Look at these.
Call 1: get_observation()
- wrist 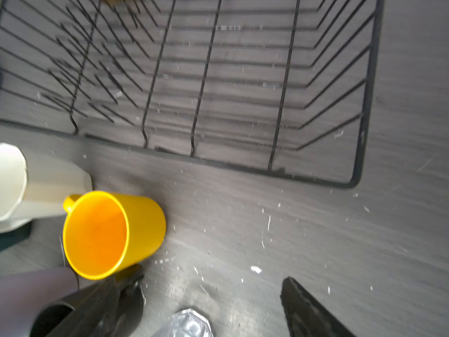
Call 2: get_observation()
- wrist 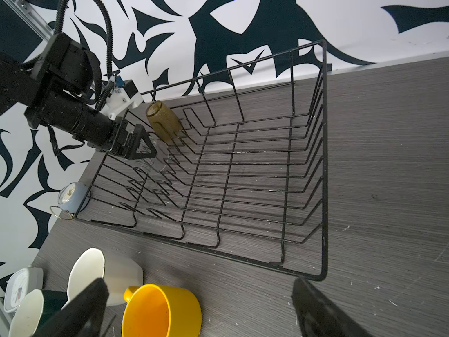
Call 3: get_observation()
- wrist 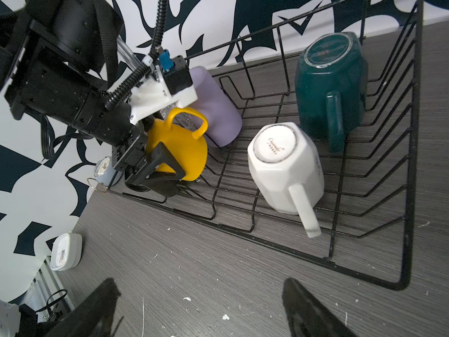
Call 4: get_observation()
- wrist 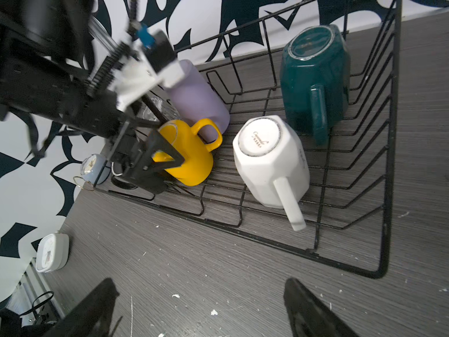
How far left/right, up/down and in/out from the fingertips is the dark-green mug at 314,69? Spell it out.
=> Right one hundred thirty-one millimetres / up ninety millimetres / forward one hundred eighty-three millimetres.
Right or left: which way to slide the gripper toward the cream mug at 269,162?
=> Right.
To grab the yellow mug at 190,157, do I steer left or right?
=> Left.
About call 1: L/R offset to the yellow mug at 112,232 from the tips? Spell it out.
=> Left one hundred seventeen millimetres.
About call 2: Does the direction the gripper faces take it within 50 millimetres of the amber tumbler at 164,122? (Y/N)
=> N.
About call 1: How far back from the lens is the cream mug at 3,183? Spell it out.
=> Two hundred fifty-nine millimetres.
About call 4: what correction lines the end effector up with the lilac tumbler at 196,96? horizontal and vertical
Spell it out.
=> Left three millimetres / up fifty-two millimetres.
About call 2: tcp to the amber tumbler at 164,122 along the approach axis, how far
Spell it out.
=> Four hundred twenty-six millimetres.
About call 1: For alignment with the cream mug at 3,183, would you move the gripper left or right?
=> Left.
